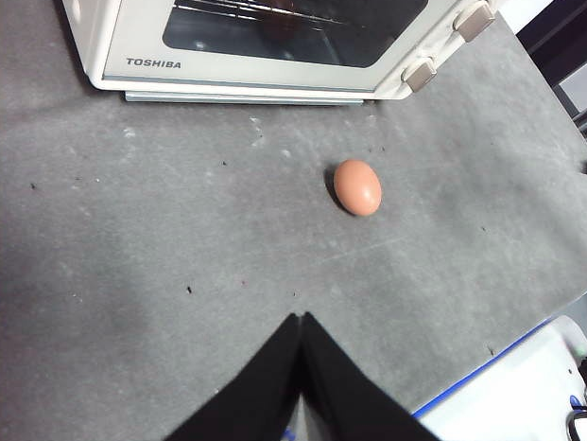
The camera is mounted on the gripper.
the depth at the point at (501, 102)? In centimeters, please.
The depth is 75.3 centimeters.

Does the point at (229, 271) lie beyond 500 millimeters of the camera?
no

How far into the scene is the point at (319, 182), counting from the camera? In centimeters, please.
It's 43.3 centimeters away.

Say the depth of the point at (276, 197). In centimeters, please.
Close to 39.5 centimeters.

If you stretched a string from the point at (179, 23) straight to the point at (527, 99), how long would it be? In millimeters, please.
Close to 752 millimeters.

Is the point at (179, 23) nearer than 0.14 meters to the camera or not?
no

